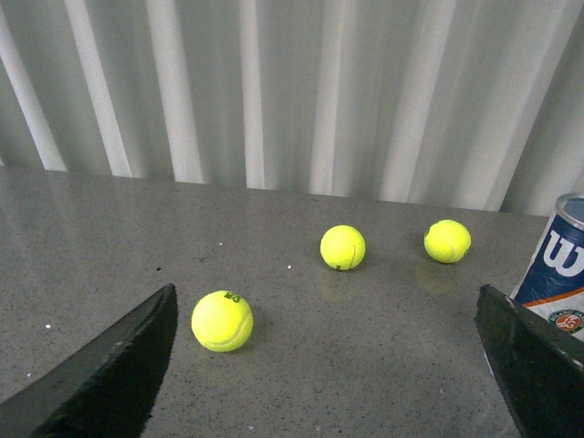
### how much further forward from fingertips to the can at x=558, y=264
About 171 millimetres

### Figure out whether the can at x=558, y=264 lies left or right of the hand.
Right

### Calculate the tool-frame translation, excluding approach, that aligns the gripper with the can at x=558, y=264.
Right by 219 millimetres and down by 114 millimetres

